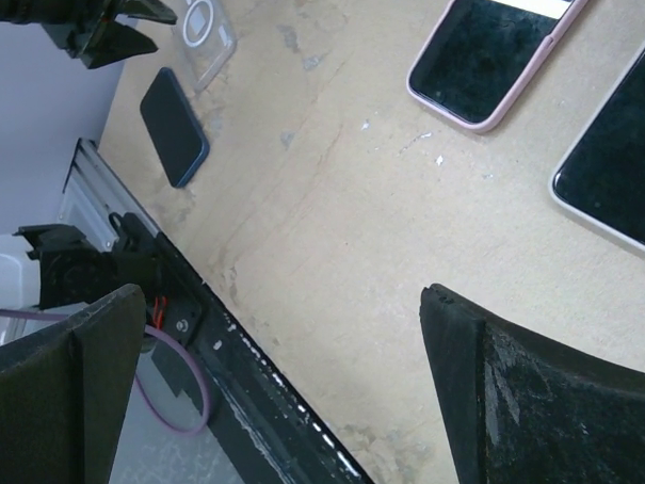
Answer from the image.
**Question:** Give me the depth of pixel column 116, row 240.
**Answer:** 23.3 inches

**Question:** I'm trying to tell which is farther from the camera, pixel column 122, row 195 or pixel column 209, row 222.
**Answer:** pixel column 122, row 195

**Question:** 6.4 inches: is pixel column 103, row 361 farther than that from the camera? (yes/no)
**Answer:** no

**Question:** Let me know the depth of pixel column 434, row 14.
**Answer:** 13.4 inches

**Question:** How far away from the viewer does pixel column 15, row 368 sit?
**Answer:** 3.0 inches

